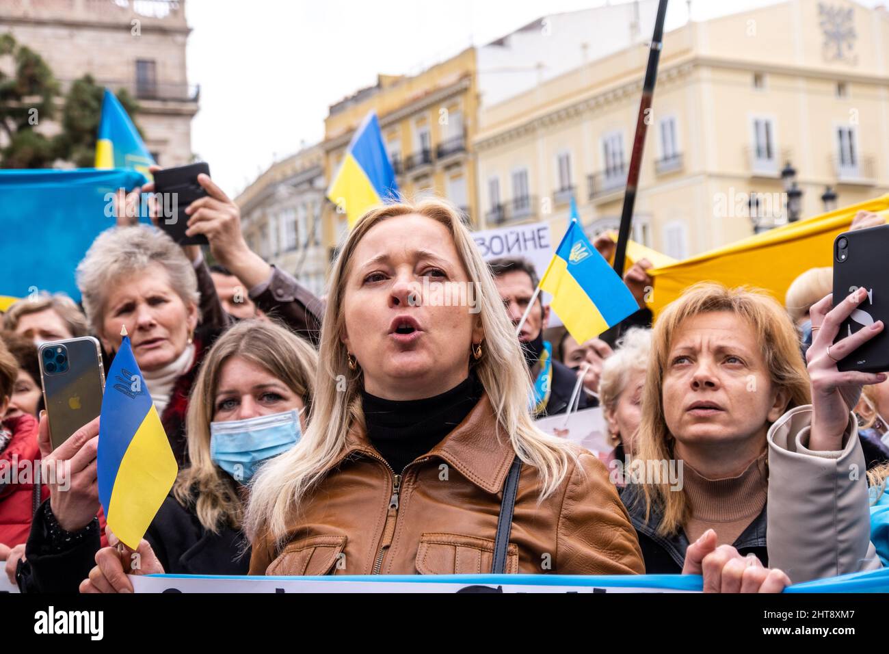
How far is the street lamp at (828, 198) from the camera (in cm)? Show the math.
Endpoints: (828, 185), (828, 211)
True size ≈ 29.5 cm
Size in pixels = 211 − 185 = 26 px
Focal length ≈ 1150 px
Distance = focal length × true size / size in pixels = 1150 × 29.5 / 26 = 1304.8 cm
